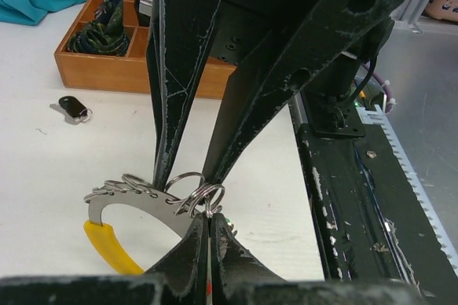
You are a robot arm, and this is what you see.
Prompt: depth of the wooden tray at [89, 71]
(Unit: inches)
Response: approximately 15.3 inches

Prompt: How far laterally do the gripper fingers have to travel to be aligned with the wooden tray at [89, 71] in inches?
Response: 6.1 inches to the left

